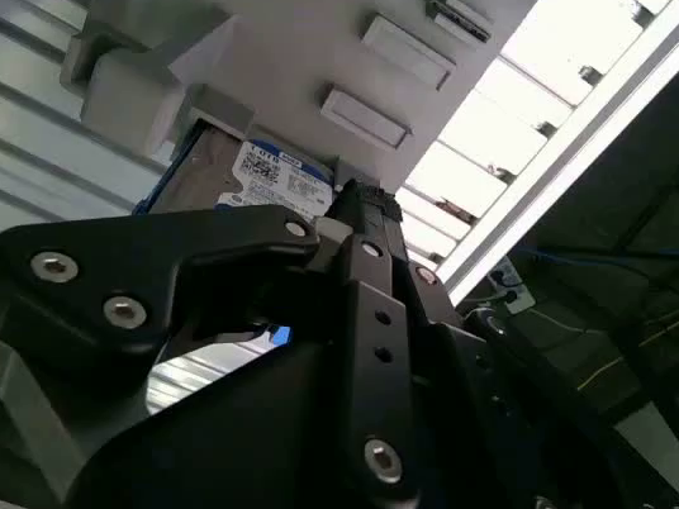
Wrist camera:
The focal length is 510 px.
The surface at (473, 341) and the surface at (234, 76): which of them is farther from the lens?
The surface at (234, 76) is deeper.

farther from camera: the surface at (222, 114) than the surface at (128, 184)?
No

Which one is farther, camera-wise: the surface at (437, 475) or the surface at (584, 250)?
The surface at (584, 250), by depth.

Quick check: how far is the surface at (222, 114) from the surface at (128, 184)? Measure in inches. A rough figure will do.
About 4 in apart.

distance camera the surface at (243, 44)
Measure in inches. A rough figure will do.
It's 11 in away.

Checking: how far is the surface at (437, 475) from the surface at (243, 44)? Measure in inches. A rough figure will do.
Looks like 11 in.

